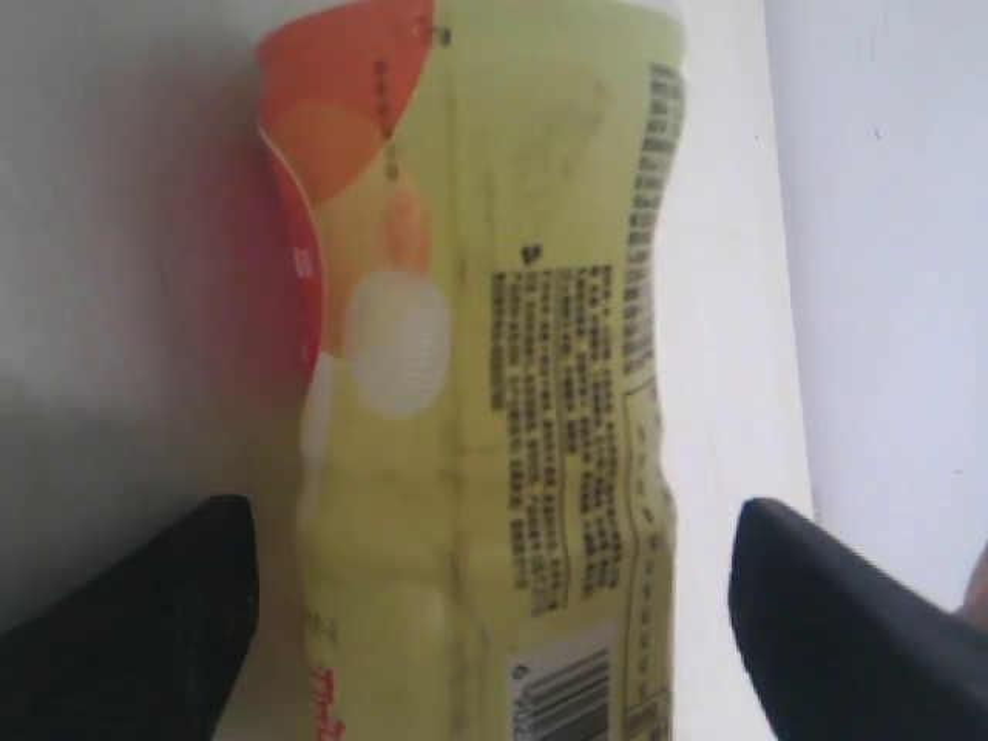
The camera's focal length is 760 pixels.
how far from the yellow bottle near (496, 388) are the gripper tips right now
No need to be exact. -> Approximately 3 centimeters.
